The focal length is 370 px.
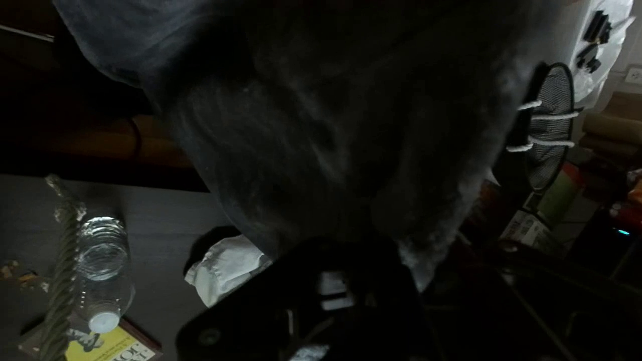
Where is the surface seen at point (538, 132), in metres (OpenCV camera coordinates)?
(0.606, -0.140, 1.040)

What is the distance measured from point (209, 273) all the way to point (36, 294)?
24.2cm

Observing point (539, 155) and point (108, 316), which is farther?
point (539, 155)

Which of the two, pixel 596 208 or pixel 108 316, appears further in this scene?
pixel 596 208

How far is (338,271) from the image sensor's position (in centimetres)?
11.8

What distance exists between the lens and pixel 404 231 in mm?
130

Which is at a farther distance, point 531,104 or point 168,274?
point 531,104

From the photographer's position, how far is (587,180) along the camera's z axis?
1346 mm

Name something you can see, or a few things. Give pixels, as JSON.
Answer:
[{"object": "robe", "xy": [321, 130]}]

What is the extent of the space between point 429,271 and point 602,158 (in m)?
1.541

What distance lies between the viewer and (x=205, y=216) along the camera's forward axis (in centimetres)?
63.3

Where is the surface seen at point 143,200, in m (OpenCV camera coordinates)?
(-0.278, 0.029, 0.570)

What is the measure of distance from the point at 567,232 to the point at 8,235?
158.8 centimetres

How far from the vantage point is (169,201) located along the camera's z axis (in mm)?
591

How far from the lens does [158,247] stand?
24.04 inches

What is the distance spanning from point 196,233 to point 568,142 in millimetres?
1095

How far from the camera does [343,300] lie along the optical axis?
12.3 centimetres

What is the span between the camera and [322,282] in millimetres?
115
